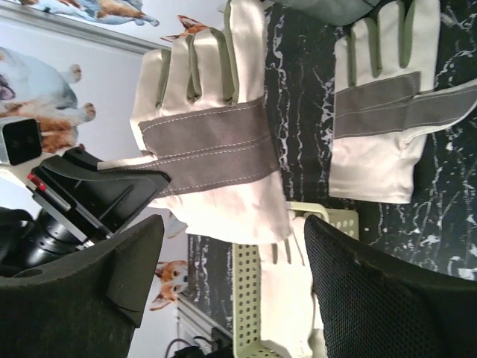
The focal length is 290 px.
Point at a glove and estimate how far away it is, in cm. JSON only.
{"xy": [388, 106], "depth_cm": 37.6}
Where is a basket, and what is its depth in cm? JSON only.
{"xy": [246, 286], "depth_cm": 54.0}
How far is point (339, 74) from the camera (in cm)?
43.7
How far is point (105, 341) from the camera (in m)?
0.08
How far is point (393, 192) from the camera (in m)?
0.37
